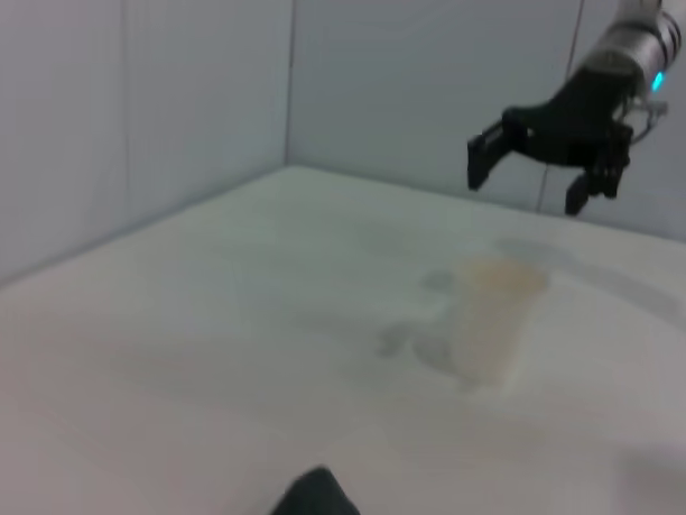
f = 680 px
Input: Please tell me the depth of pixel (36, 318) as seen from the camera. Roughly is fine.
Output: Close to 54cm.
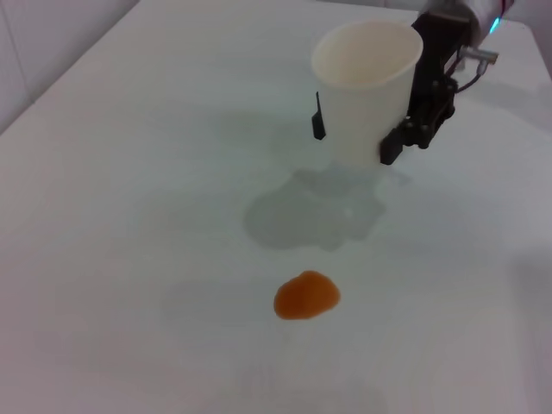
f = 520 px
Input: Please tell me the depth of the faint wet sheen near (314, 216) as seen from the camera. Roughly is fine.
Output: Close to 47cm.
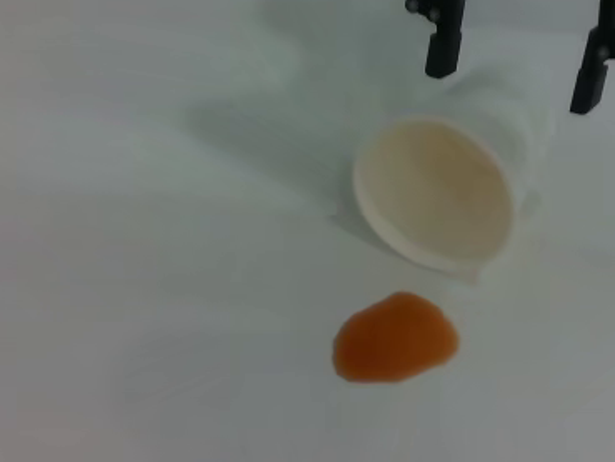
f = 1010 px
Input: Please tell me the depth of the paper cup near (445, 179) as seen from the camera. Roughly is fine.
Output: Close to 46cm.
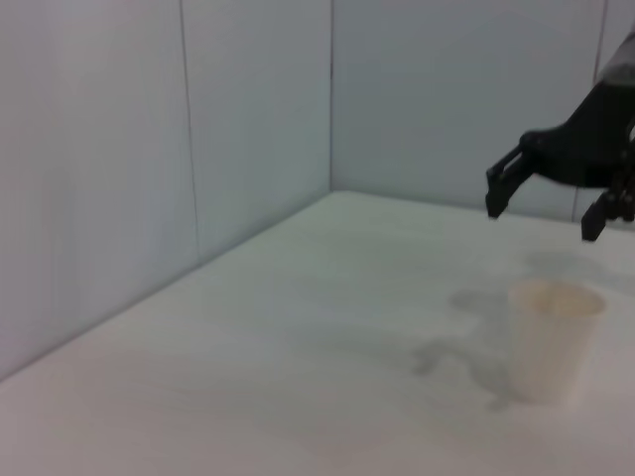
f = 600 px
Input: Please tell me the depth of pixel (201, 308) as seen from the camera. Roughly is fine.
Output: Close to 61cm.
